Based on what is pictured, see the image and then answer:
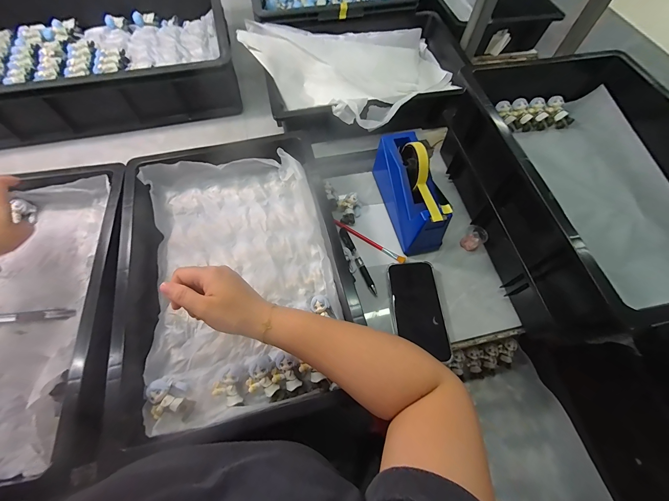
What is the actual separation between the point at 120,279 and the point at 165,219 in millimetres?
160

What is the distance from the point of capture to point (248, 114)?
67.9 cm

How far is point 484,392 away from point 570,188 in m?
0.414

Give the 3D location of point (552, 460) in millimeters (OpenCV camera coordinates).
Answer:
(402, 388, 533)

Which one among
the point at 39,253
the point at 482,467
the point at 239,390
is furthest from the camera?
the point at 39,253

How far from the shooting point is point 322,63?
26.73 inches

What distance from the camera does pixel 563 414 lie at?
1.726ft

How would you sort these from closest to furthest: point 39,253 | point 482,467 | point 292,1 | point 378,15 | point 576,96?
point 482,467, point 39,253, point 576,96, point 378,15, point 292,1

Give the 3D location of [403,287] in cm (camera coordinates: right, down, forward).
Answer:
(34.7, 18.4, 145.9)

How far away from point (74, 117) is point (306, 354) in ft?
2.317

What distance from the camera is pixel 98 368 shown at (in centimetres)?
34.1

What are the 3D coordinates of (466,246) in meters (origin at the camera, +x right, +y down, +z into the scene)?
(0.236, -0.007, 0.519)

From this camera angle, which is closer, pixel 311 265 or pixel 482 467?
pixel 482 467

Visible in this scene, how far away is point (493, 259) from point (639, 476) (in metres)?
0.627

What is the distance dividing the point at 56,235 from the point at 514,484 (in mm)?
897

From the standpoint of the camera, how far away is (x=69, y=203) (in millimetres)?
498

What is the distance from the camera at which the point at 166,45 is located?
71.4 cm

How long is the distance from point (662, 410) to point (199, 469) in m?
0.912

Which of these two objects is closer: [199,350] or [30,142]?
[199,350]

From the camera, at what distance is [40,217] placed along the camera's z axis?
49.5cm

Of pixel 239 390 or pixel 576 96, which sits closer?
pixel 239 390

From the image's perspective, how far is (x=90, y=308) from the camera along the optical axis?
14.57 inches

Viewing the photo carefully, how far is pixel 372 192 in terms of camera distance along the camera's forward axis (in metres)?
0.572
